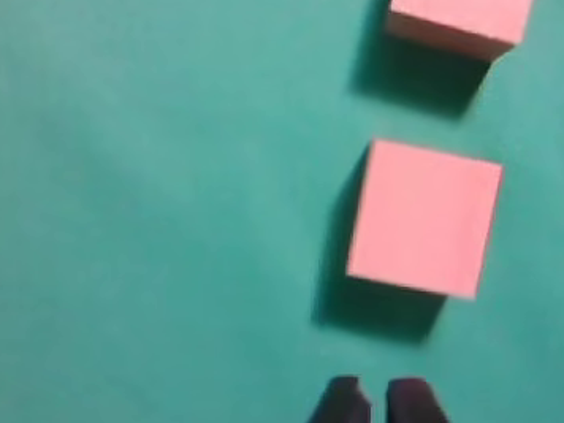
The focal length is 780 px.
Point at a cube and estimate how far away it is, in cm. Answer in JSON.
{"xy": [423, 225], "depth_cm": 17.4}
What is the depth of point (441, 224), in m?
0.174
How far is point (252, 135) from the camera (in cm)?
19.6
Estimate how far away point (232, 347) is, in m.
0.199
